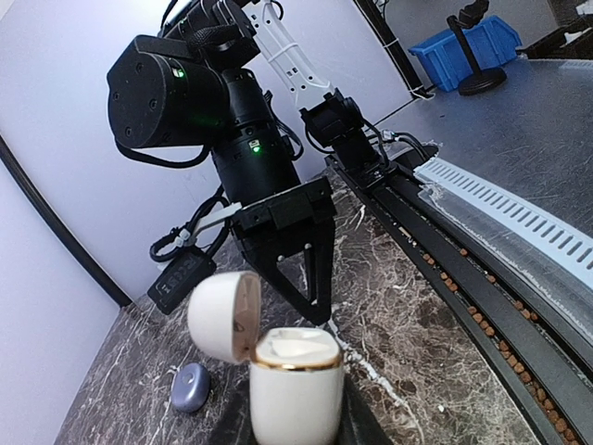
Guess how far the white charging case seen at <296, 389> is from the lens. Give it in centimetres.
5.9
What is the distance between the camera and point <494, 276> in centimetres?
22.3
What's the extra depth of point <473, 138> beyond the white slotted strip seen at <519, 218> in centimetres?
15.7
How far from the camera would you say point <93, 403> is in centimetres?
44.2
please estimate depth for point <267, 251>
Give it in centimetres.
21.6
Camera distance of point <496, 120> in centimetres?
39.0
